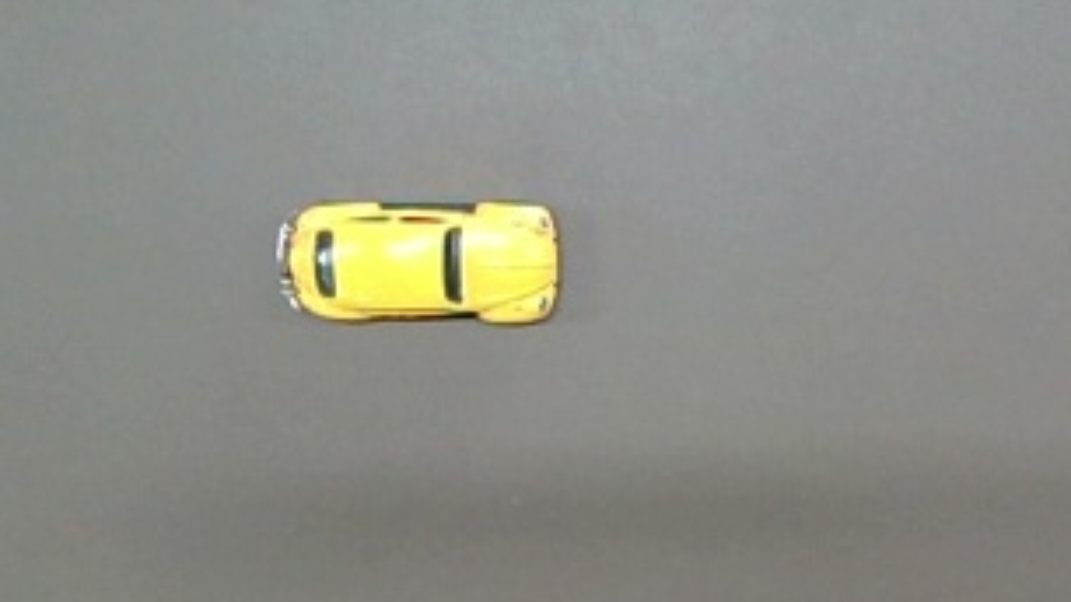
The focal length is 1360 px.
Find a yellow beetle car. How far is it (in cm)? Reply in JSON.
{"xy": [355, 264], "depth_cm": 52.3}
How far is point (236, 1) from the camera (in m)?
0.53
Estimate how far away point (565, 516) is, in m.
0.57
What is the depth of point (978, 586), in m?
0.58
